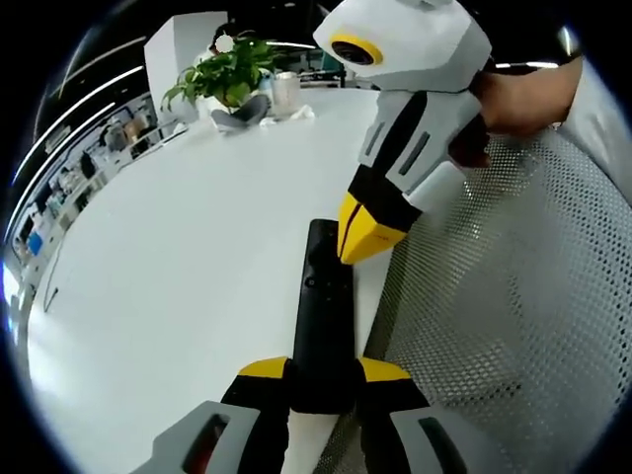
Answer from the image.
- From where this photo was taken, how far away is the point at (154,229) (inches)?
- 8.7 in
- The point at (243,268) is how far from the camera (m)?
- 0.174 m
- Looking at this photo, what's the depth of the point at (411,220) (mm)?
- 109 mm
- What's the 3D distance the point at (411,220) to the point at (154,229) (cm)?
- 31.5 cm
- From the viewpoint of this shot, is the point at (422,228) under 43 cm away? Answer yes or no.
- yes
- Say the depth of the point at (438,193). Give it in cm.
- 8.6 cm
